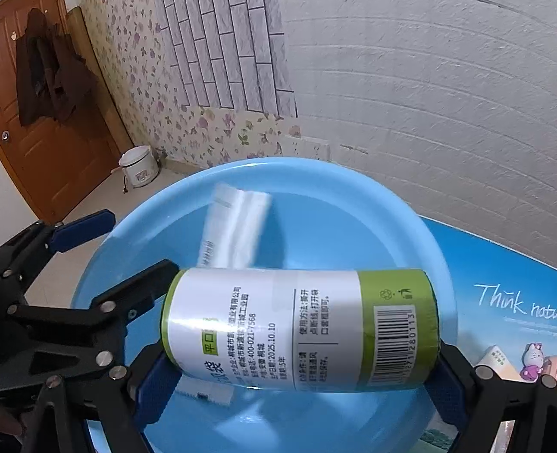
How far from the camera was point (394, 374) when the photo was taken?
0.069m

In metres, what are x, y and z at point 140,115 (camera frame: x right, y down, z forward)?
(-0.914, -0.731, 1.460)

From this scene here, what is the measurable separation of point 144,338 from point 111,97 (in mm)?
2115

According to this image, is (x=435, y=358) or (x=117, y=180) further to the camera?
(x=117, y=180)

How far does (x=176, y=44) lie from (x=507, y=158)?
1216mm

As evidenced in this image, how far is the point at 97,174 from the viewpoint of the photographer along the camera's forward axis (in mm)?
1785

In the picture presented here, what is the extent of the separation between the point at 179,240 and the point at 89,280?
0.094m

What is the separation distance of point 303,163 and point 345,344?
0.170m

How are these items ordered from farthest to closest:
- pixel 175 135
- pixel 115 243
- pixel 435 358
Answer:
pixel 175 135, pixel 115 243, pixel 435 358

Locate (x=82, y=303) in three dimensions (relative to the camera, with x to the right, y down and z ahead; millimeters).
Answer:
(-149, 54, 152)

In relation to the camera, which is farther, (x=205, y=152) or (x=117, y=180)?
(x=117, y=180)

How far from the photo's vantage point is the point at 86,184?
1.724 metres

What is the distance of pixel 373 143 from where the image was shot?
2.268 ft

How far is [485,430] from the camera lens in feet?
0.110

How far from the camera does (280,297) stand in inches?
3.22

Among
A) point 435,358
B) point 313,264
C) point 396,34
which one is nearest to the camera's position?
point 435,358

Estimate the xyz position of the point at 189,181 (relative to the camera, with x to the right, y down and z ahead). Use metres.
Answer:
(-0.083, -0.042, 0.231)

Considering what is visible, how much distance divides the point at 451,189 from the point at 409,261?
625 mm

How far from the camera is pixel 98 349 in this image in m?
0.080

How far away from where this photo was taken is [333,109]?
0.698 m

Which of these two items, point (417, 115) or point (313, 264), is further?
point (417, 115)

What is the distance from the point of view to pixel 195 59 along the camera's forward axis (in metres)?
0.865

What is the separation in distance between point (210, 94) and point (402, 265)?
3.451 feet
